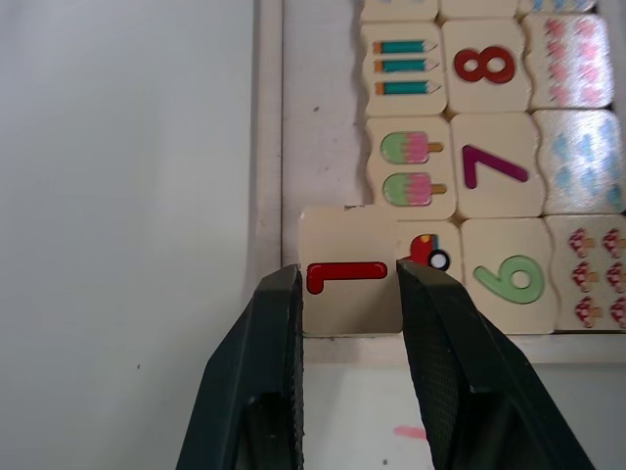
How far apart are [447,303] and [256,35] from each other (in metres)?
0.117

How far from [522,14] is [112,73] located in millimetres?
149

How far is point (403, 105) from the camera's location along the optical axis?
12.9 cm

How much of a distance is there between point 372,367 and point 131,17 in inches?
5.99

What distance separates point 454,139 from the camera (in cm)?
12.5

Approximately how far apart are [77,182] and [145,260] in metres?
0.038

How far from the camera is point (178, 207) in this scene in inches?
5.10

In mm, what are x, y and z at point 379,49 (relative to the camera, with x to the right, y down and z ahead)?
(23, -64, 133)

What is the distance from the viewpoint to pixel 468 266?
0.118m

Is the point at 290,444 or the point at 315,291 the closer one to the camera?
the point at 290,444

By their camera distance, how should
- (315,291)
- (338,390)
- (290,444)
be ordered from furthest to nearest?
(338,390), (315,291), (290,444)

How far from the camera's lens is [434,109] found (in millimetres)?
128

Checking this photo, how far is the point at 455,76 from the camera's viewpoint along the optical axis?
129 millimetres

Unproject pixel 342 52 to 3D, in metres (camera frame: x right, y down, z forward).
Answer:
(0.010, -0.064, 0.135)

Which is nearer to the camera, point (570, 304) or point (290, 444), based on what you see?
point (290, 444)

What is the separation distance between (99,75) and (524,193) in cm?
15.4

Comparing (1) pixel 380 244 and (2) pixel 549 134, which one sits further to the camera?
(2) pixel 549 134

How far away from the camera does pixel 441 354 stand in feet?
0.225

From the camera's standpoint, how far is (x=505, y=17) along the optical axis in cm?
13.3

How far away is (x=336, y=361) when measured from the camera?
0.118m

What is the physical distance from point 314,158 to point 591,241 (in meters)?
0.091

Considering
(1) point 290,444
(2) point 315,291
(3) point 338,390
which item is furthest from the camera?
(3) point 338,390

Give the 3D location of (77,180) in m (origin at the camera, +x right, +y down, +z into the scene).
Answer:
(-0.082, -0.019, 0.132)
